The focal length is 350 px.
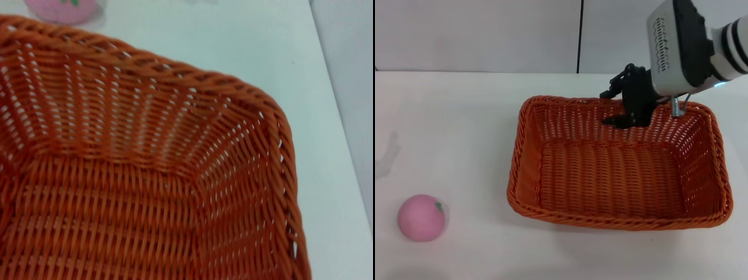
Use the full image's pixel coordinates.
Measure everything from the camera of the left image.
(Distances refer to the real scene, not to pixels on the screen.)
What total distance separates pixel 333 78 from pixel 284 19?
112mm

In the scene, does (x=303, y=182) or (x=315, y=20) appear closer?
(x=303, y=182)

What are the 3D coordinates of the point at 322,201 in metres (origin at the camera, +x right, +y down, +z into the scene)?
(0.123, 0.056, 0.330)

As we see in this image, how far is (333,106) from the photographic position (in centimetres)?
39.6

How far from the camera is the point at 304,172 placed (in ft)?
1.126

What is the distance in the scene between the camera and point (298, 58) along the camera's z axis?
0.429 metres

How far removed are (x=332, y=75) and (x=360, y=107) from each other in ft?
0.234

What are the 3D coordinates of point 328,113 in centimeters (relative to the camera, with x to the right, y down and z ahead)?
(15.2, -2.9, 38.9)

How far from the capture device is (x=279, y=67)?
0.411 metres

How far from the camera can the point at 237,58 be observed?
40.0cm

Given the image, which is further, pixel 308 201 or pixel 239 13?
pixel 239 13

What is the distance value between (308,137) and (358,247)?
0.114m

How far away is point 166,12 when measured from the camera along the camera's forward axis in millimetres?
410

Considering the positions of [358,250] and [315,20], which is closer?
[358,250]

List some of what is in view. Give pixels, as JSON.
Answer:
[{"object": "basket", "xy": [146, 193]}]

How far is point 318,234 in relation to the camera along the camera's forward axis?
31.1cm

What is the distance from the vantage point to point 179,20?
1.339 feet

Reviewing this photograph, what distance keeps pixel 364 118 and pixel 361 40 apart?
8.6 centimetres
